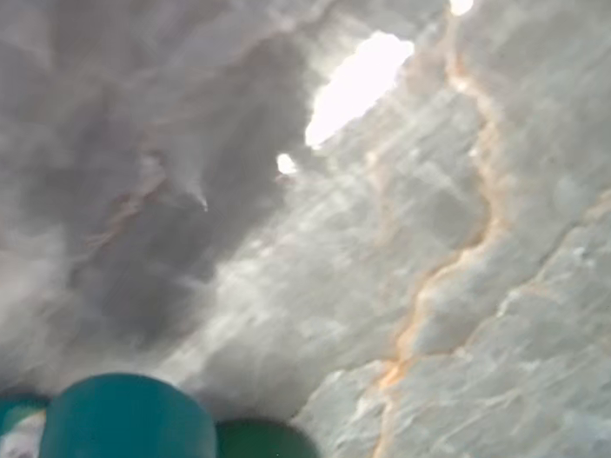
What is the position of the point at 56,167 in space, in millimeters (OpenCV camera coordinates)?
(-45, -10, 99)

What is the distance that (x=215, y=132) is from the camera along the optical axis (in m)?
0.102

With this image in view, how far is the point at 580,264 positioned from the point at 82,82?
0.311ft

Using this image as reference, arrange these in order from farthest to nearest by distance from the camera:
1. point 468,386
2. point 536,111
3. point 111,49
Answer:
point 468,386, point 536,111, point 111,49

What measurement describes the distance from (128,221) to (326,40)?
1.80 inches

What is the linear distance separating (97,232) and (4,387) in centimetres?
4.9

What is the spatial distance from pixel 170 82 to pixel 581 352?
96mm

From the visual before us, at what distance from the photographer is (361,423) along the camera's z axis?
0.146 meters

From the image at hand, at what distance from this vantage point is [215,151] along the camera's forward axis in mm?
104

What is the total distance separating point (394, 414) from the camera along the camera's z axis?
0.146 m

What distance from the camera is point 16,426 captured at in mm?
122

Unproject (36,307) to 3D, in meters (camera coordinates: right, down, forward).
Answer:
(-0.056, 0.016, 0.115)

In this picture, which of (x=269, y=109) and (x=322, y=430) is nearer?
(x=269, y=109)

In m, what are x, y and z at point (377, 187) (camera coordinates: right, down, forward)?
(0.011, -0.007, 0.113)

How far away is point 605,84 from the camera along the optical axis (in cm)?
11.0

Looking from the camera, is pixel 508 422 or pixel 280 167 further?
pixel 508 422

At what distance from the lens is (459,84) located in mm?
106

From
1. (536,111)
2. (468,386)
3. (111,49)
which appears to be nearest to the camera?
(111,49)

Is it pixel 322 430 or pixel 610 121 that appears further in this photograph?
pixel 322 430

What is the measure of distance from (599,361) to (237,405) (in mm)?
71

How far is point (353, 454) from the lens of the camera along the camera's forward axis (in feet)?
0.498

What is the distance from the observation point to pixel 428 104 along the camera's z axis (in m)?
0.106

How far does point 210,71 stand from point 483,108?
0.144 feet
